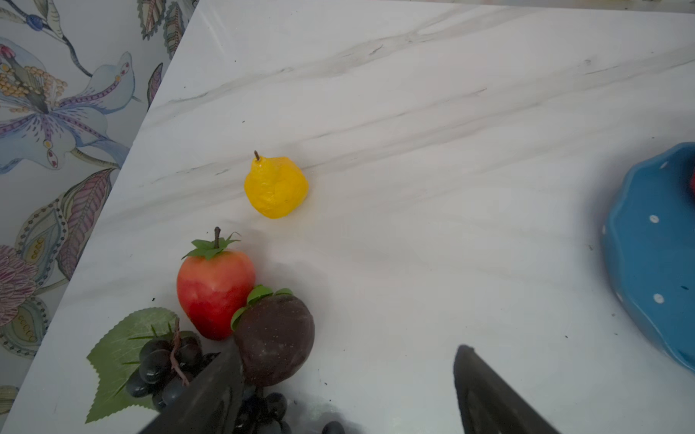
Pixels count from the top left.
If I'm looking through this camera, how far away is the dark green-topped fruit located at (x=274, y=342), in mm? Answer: It's 178 mm away.
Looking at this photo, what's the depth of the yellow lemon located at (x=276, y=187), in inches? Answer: Roughly 8.6 in.
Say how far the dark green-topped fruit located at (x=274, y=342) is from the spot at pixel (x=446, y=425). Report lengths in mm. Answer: It comes to 144 mm.
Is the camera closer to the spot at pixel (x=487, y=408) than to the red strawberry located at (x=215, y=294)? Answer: Yes.
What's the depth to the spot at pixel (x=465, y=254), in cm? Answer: 23.1 cm, roughly.
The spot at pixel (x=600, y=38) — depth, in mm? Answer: It's roughly 286 mm from the lens.
